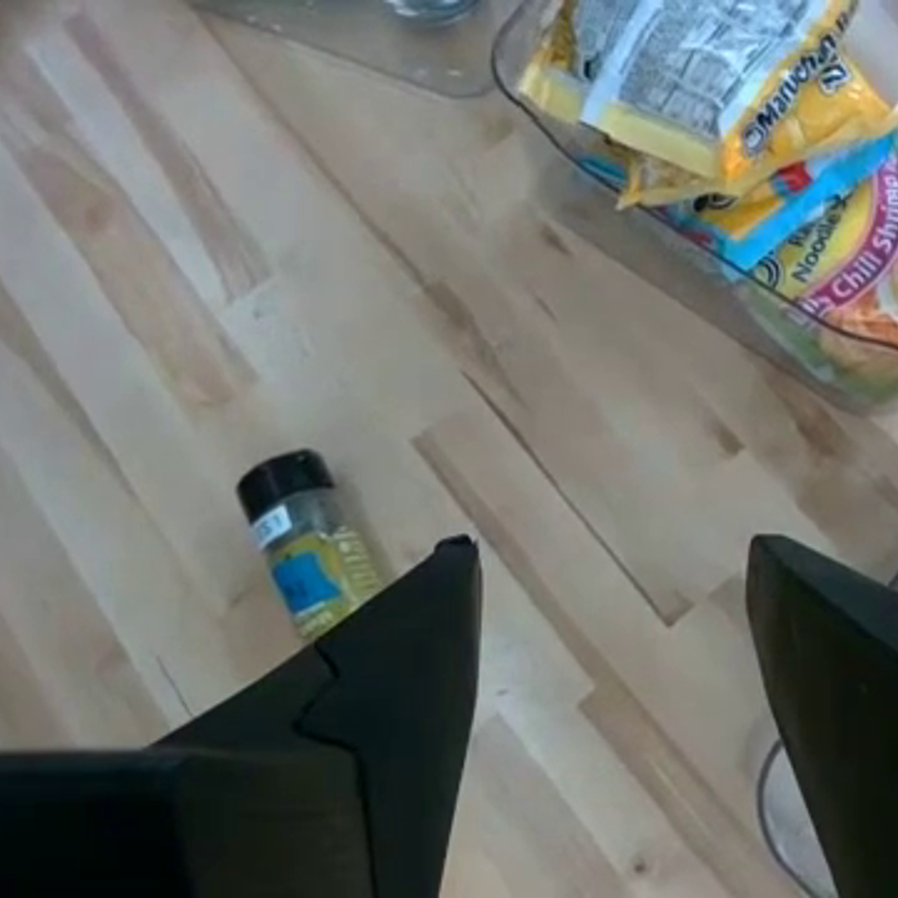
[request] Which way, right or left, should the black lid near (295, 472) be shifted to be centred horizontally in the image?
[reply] Right
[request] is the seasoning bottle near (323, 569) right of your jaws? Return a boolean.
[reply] False
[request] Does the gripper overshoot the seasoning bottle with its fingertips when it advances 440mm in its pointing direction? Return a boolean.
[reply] True
